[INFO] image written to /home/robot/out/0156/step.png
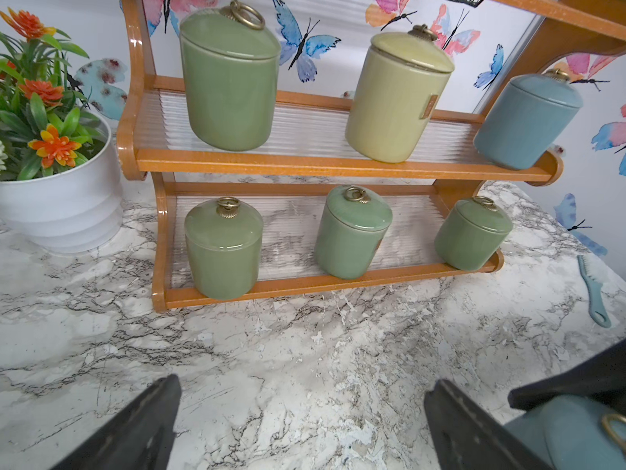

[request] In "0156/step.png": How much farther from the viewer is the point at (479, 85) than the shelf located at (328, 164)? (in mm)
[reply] 476 millimeters
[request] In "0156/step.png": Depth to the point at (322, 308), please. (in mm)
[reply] 332 millimeters
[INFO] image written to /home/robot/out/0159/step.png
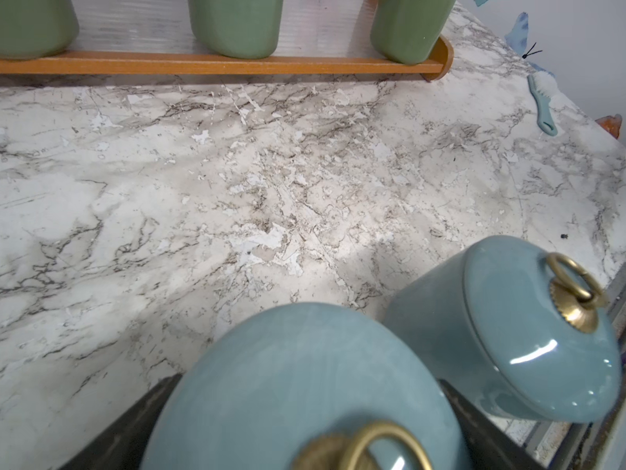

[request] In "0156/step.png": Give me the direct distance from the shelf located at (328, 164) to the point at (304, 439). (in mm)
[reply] 241 millimeters
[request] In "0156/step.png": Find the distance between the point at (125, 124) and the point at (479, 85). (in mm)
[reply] 839 millimeters
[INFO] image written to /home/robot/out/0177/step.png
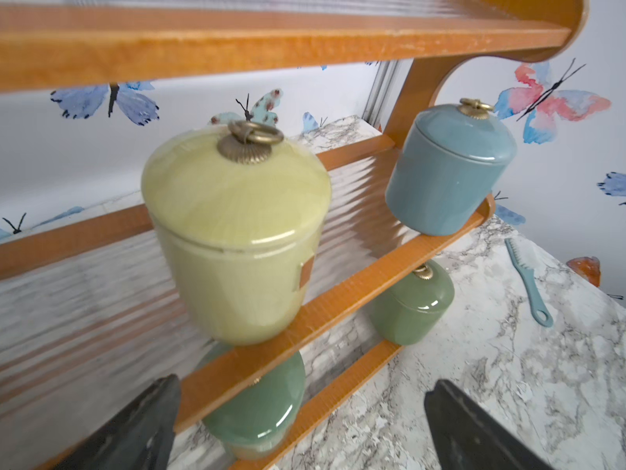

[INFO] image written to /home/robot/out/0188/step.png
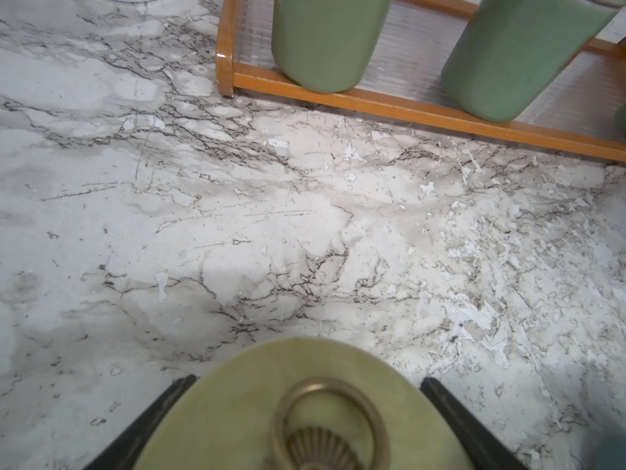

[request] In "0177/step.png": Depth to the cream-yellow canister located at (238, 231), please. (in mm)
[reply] 89 millimeters
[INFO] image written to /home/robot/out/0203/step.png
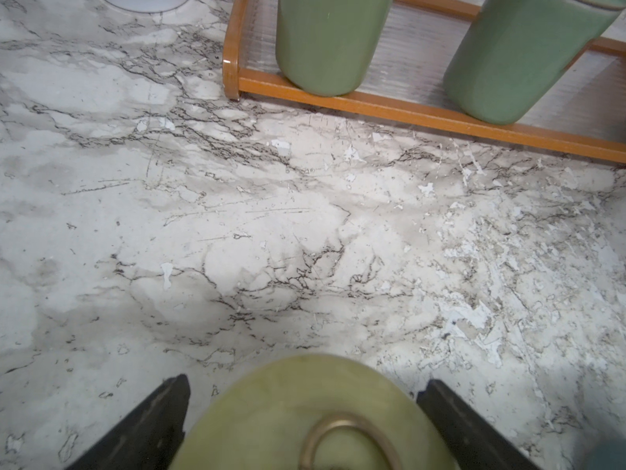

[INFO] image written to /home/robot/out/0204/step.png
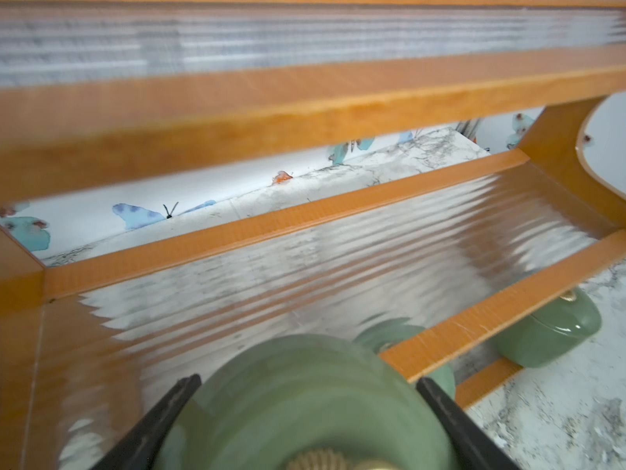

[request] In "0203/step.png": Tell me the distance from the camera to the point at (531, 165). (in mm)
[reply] 262 millimeters
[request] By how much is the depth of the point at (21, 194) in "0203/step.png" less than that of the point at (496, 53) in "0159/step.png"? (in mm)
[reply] 346 millimeters
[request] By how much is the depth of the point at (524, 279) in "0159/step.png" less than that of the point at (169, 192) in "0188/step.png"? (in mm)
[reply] 53 millimeters
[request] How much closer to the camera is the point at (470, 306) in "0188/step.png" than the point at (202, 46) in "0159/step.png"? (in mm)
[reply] 49 millimeters
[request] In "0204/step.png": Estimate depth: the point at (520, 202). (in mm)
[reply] 287 millimeters
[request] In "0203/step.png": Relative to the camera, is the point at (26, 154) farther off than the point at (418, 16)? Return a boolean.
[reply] False
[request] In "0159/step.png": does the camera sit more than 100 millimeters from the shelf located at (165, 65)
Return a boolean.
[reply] True
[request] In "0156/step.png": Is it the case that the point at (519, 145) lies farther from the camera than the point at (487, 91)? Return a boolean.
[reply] False
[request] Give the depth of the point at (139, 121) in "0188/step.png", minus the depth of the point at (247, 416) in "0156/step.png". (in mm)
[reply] -63 millimeters
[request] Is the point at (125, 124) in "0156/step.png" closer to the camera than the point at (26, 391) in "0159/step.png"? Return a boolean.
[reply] False
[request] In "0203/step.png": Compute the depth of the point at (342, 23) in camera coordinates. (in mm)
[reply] 163 millimeters
